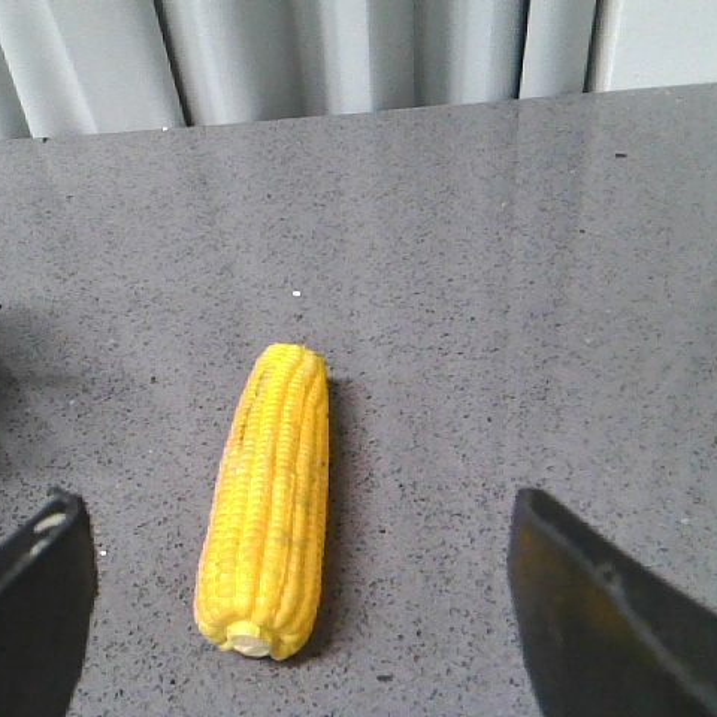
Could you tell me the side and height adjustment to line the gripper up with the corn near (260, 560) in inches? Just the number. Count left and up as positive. (+0.5, -4.2)
